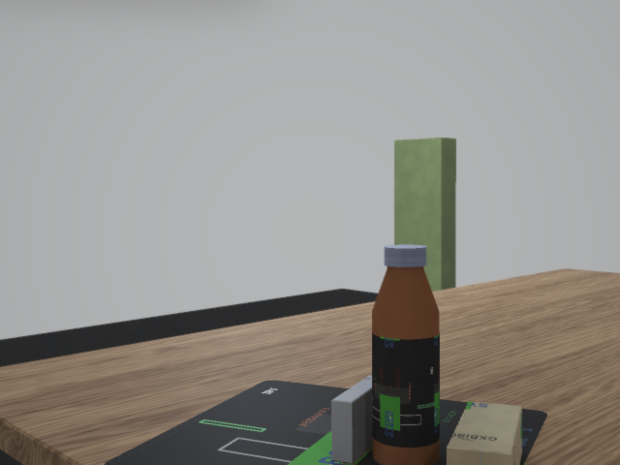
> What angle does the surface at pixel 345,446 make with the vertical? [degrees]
roughly 0°
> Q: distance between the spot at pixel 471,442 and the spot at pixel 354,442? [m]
roughly 0.093 m
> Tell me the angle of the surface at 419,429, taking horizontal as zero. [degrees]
roughly 90°
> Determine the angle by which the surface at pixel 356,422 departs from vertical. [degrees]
roughly 0°
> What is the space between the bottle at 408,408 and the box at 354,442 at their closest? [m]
roughly 0.006 m
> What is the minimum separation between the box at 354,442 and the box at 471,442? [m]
roughly 0.066 m
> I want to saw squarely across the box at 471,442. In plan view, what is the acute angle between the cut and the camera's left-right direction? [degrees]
roughly 19°
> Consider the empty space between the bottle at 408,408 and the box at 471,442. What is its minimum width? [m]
roughly 0.016 m
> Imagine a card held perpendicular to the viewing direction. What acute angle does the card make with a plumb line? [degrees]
roughly 4°
